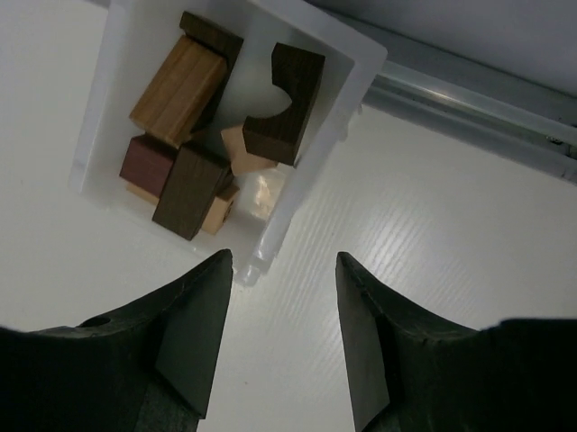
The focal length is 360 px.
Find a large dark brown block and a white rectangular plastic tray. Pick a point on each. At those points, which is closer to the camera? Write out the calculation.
Large dark brown block: pixel (199, 175), depth ≈ 21.6 cm
White rectangular plastic tray: pixel (141, 31), depth ≈ 17.7 cm
Compare the depths: 17.7 < 21.6
Closer: white rectangular plastic tray
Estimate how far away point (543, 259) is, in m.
0.25
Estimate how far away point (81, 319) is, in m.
0.34
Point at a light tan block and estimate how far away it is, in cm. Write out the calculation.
Pixel: (221, 207)
Opposite edges: (209, 232), (233, 183)
Size in pixels = √((233 - 209)² + (232 - 183)²) = 55 px
Real size ≈ 3.8 cm
Distance from the camera = focal length × real size / size in pixels = 360 × 3.8 / 55 = 24.9 cm
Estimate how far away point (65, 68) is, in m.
0.25
